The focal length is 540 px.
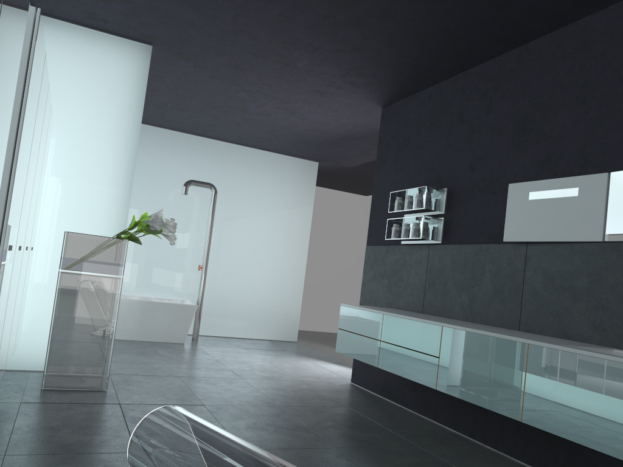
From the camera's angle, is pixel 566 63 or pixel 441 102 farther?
pixel 441 102

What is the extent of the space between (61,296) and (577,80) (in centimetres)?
500

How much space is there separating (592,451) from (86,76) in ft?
19.7

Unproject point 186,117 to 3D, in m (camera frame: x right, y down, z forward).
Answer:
(-2.11, -2.17, 9.12)

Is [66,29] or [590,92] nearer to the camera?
[590,92]

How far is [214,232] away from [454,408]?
248 inches

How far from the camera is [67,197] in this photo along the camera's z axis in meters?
5.85

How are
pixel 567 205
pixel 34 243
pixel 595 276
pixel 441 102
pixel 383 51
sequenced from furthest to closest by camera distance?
pixel 441 102
pixel 383 51
pixel 34 243
pixel 567 205
pixel 595 276

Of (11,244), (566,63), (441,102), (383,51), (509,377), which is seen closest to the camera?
(11,244)

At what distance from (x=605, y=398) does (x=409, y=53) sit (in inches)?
153

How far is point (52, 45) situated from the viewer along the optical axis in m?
5.80

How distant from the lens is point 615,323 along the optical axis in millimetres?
3917

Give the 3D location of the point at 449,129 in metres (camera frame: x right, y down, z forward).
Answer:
(1.55, -1.29, 6.05)

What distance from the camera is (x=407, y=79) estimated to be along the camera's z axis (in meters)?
6.35

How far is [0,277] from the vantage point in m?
2.82

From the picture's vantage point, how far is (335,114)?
314 inches

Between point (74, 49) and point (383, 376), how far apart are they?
5.14 metres

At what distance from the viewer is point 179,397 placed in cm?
535

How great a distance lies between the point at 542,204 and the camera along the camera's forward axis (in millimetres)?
4582

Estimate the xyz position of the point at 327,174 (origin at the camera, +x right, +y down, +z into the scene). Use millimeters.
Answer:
(363, -1649, 12622)

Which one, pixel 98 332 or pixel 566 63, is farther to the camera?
pixel 98 332

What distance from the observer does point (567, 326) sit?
14.0 ft

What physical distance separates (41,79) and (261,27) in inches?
102
